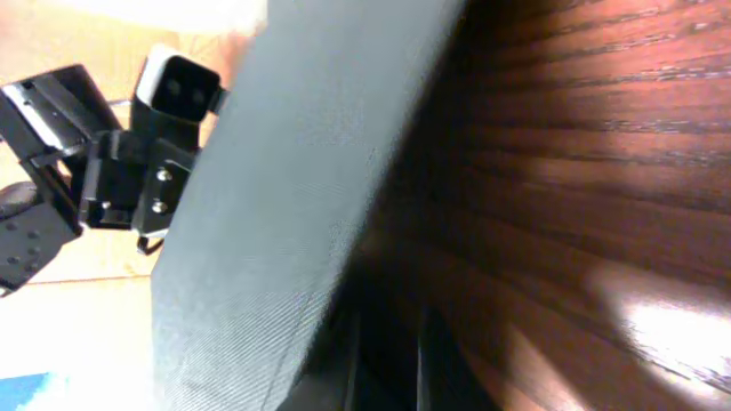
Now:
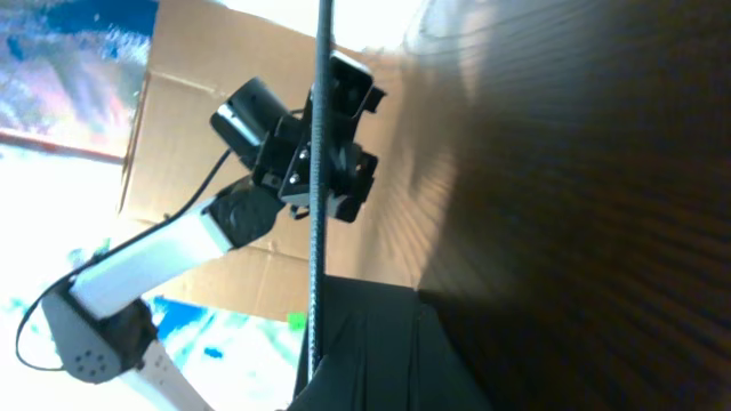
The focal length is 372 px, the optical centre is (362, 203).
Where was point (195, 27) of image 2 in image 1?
out of view
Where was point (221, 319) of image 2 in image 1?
[81, 375]
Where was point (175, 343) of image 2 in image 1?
out of view
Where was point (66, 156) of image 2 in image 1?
out of view
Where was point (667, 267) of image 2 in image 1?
[514, 92]
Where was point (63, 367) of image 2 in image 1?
out of view
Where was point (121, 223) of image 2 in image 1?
out of view
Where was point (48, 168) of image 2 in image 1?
out of view
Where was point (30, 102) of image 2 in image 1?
out of view
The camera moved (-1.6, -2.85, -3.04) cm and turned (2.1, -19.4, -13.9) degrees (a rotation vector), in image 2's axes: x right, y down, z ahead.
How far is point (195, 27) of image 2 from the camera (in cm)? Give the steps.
Same point in image 1: out of view, so can't triangulate
Estimated depth ≈ 93.2 cm
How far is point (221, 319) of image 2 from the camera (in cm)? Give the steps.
Same point in image 1: (81, 375)
Lens distortion: small
Without the rotation = (81, 375) rotated by (-2.1, 19.4, 13.9) degrees = (213, 312)
Shift in x = 213 − 221 = -8 px, too small to triangulate
Estimated depth ≈ 113.3 cm
